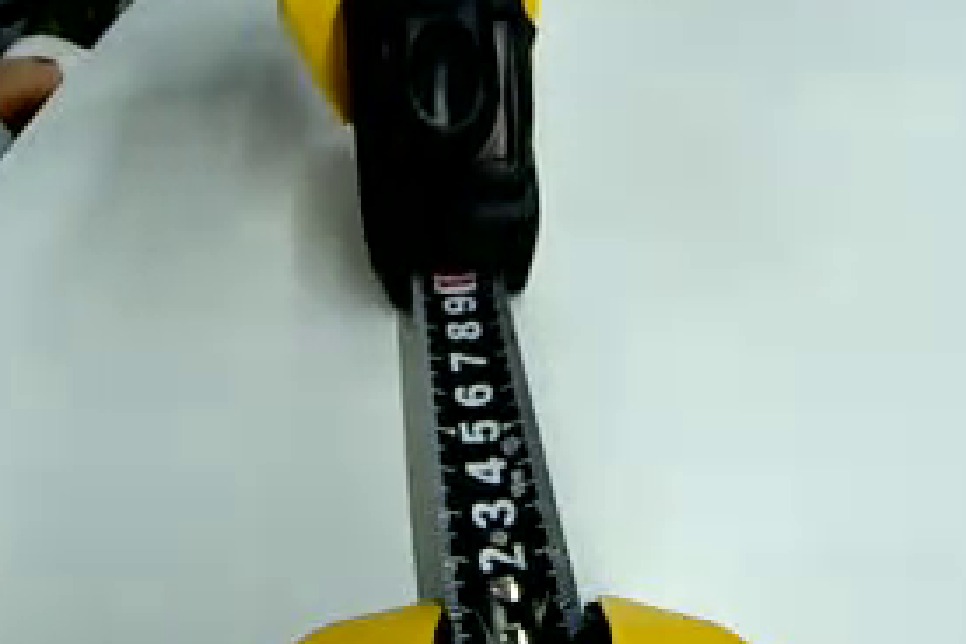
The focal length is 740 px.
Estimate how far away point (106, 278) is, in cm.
21.2
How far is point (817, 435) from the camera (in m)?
0.16
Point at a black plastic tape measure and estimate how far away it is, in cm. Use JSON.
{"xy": [509, 596], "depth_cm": 11.2}
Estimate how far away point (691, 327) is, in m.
0.19
